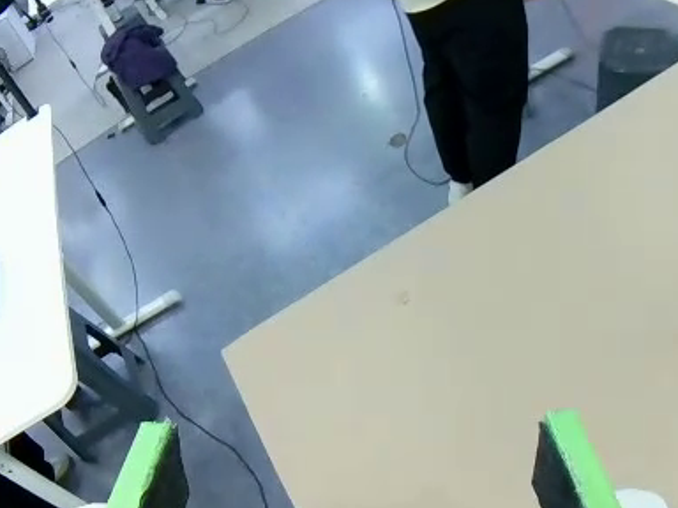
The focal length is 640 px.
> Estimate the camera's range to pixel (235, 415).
1921 mm.
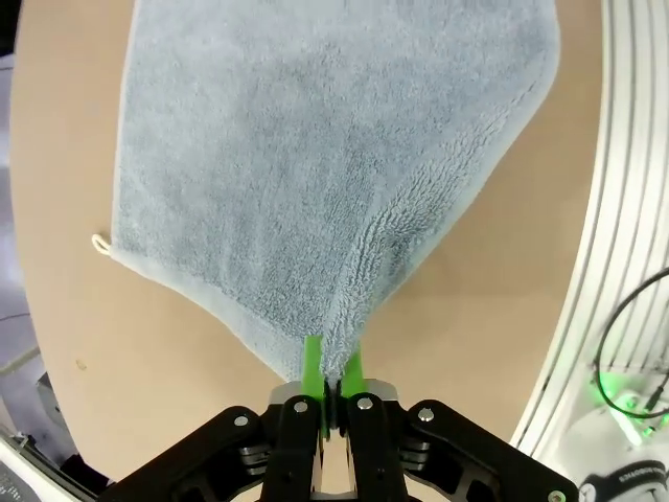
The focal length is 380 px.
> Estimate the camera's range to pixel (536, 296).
252 mm.
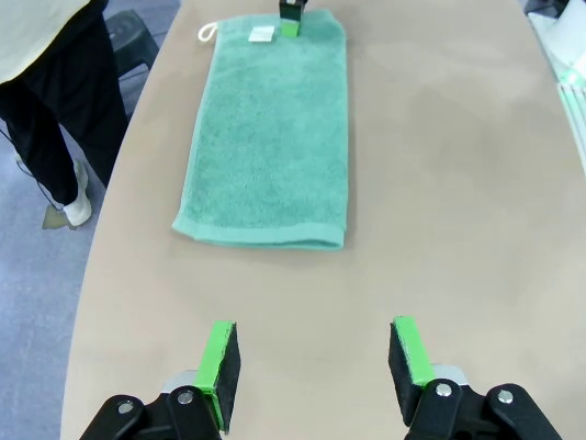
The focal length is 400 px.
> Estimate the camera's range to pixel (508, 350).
337 mm.
